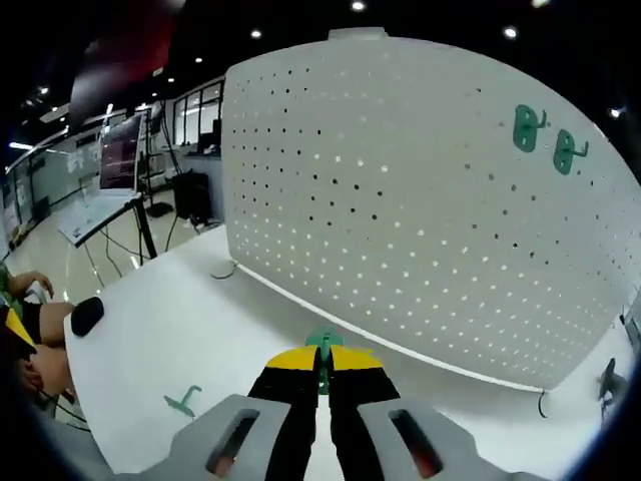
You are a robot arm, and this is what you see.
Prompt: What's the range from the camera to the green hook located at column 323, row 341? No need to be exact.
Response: I'd say 0.13 meters.

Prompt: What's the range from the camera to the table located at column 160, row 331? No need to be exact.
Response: I'd say 0.24 meters.

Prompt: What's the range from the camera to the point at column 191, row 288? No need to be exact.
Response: I'd say 0.33 meters.

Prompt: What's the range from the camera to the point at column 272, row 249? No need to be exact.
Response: I'd say 0.32 meters.

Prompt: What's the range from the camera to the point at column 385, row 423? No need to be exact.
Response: I'd say 0.04 meters.

